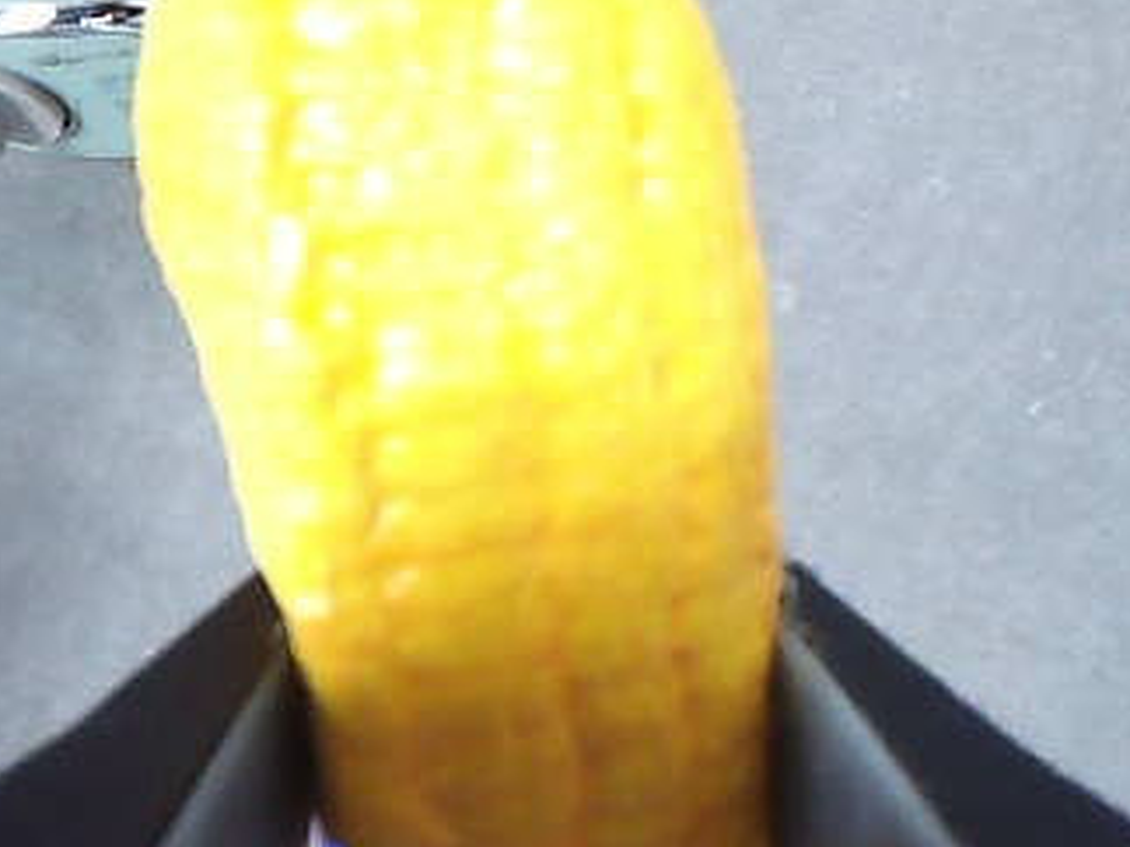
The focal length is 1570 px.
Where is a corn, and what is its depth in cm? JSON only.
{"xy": [449, 229], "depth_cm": 9.7}
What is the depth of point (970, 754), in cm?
9.6
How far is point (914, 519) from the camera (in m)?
0.421
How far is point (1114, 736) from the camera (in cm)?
39.8
